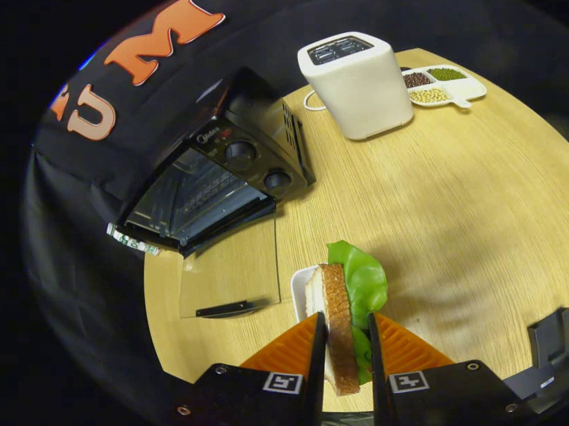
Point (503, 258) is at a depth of 0.15 m.
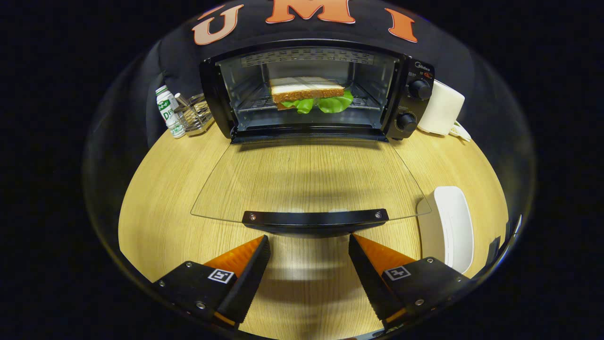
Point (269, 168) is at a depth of 0.23 m.
